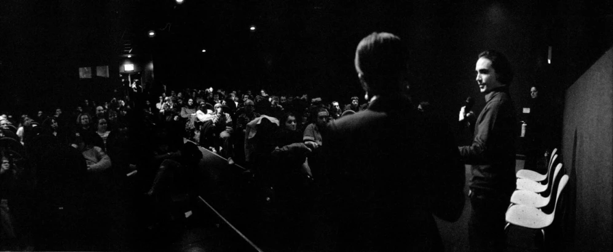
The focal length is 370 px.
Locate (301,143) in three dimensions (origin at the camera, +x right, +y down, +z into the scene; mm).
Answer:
(-56, 202, 4234)

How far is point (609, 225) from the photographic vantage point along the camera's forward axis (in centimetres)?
186

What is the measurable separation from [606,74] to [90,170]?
420cm

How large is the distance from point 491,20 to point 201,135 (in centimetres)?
759

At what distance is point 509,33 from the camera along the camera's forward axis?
698 cm

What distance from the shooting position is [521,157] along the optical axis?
7.80m

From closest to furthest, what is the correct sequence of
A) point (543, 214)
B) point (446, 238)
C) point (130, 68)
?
point (543, 214)
point (446, 238)
point (130, 68)

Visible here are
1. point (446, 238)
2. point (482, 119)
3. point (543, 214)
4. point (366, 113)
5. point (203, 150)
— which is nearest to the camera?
point (366, 113)

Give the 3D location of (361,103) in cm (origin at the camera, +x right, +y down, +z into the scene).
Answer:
(123, -49, 831)

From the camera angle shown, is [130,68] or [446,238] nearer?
[446,238]

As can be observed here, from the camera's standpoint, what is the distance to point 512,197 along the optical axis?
11.0 ft

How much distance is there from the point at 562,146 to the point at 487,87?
15.0 feet

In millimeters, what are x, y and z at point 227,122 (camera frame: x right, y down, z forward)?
(-1690, -79, 8016)

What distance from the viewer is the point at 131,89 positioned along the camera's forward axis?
1548 cm

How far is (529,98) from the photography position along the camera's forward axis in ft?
23.0

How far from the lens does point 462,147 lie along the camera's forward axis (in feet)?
6.14

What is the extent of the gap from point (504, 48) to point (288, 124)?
15.7 ft

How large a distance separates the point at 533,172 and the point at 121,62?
23638 millimetres

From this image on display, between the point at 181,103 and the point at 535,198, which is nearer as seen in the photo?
the point at 535,198

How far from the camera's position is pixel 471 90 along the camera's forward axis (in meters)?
7.00

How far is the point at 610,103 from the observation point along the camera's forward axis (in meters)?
1.93

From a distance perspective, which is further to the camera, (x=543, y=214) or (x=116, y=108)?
(x=116, y=108)

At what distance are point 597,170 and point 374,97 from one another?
188cm
